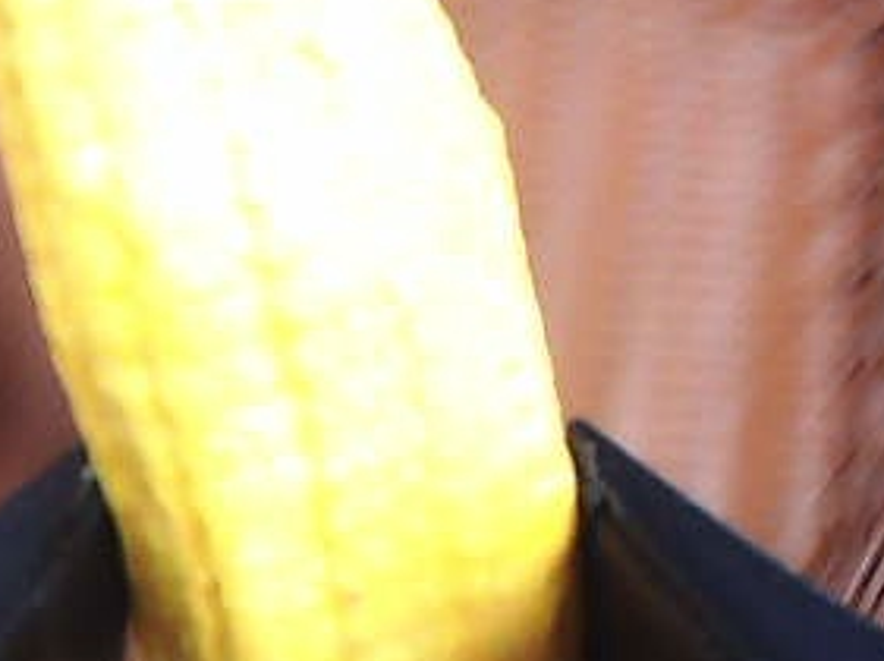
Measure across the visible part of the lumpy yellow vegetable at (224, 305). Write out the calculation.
True span ≈ 3.5 cm
Endpoints: (52, 348), (520, 233)
Apparent span = √((520 − 52)² + (348 − 233)²) = 482 px
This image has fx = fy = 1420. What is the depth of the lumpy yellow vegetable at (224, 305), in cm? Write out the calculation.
Depth = focal length × true span / apparent span = 1420 × 3.5 / 482 = 10.3 cm
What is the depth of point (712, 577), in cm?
9.2
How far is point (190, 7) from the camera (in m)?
0.096
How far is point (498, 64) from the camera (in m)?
0.325
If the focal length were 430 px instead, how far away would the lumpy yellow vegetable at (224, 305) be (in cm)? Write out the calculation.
Depth = focal length × true span / apparent span = 430 × 3.5 / 482 = 3.1 cm
